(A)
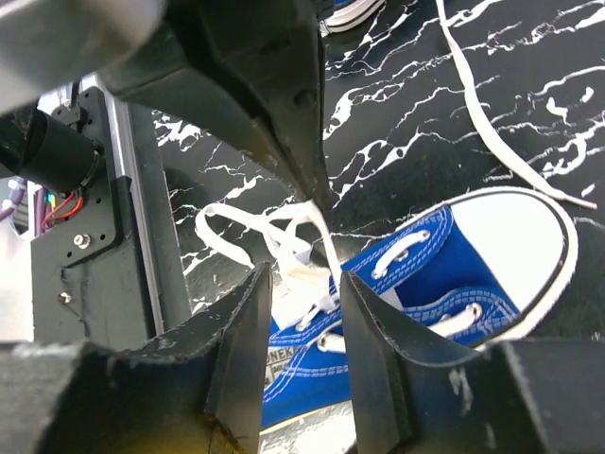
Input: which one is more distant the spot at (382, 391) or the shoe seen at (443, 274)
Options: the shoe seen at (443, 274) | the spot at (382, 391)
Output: the shoe seen at (443, 274)
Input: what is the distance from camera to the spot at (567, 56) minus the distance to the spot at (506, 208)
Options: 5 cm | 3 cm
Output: 5 cm
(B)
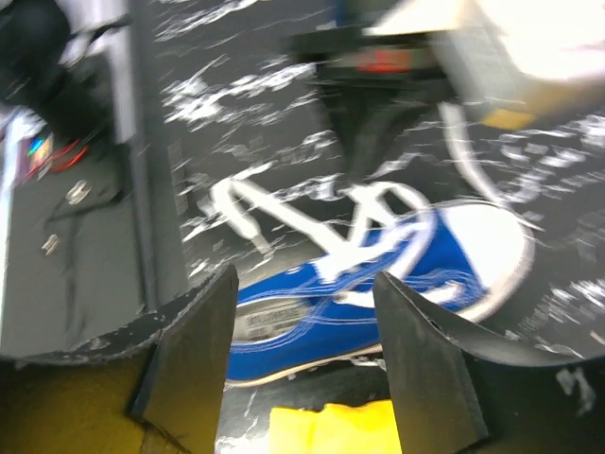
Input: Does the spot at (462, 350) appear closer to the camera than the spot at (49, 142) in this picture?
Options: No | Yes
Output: Yes
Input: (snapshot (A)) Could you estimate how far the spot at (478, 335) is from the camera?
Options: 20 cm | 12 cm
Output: 20 cm
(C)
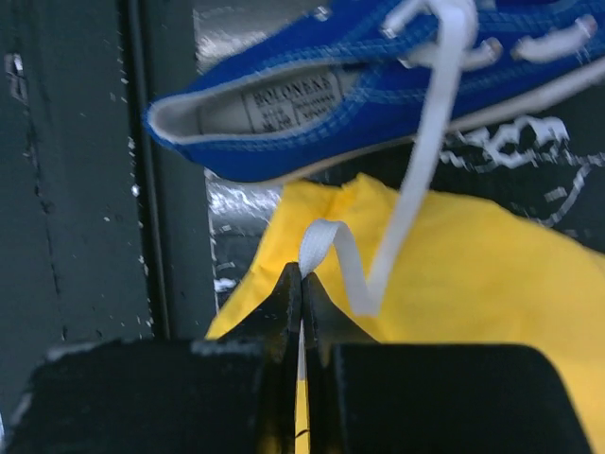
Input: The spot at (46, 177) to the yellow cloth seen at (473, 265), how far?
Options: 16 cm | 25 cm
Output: 25 cm
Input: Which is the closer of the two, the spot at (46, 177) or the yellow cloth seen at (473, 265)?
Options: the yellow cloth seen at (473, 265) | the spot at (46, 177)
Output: the yellow cloth seen at (473, 265)
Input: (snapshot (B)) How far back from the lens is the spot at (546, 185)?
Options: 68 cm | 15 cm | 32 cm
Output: 32 cm
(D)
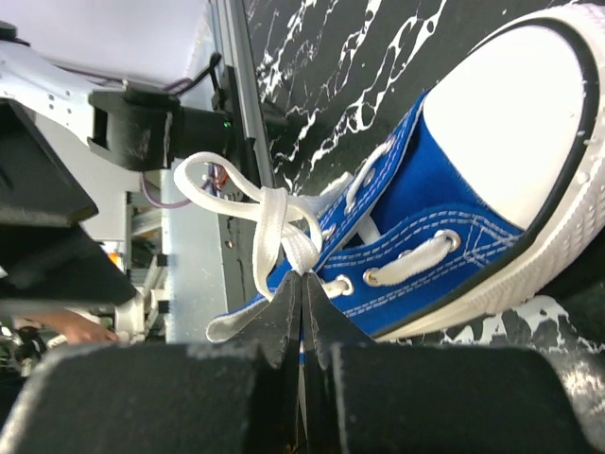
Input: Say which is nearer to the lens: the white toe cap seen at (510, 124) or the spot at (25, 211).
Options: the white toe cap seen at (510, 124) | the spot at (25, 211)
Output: the white toe cap seen at (510, 124)
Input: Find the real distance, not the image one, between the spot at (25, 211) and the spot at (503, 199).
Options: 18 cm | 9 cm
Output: 18 cm
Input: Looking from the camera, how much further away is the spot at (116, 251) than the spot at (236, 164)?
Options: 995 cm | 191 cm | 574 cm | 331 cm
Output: 191 cm
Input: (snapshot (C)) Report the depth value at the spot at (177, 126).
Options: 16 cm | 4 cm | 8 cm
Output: 16 cm
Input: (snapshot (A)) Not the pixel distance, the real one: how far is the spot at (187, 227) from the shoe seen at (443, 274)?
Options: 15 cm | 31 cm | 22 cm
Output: 22 cm
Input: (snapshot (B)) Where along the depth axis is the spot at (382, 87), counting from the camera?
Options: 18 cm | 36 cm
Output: 18 cm
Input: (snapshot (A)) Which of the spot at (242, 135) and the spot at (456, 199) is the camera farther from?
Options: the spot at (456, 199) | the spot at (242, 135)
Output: the spot at (456, 199)
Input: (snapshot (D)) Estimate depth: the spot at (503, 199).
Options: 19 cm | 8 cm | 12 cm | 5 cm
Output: 12 cm
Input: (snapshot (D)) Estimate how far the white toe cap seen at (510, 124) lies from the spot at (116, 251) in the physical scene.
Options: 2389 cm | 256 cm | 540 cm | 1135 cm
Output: 256 cm
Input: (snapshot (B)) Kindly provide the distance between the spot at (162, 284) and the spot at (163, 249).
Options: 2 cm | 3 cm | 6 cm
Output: 3 cm
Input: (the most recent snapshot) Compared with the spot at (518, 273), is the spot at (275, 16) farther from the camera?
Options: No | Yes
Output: Yes
